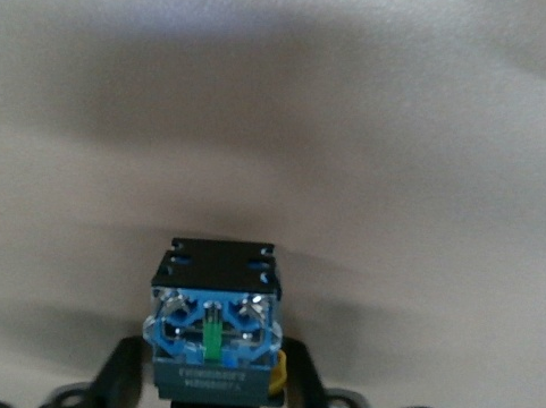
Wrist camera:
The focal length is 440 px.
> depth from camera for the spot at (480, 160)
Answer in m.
0.128 metres
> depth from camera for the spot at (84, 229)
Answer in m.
0.134 metres
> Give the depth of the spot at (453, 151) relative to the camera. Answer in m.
0.126 metres
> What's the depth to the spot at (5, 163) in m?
0.125 metres
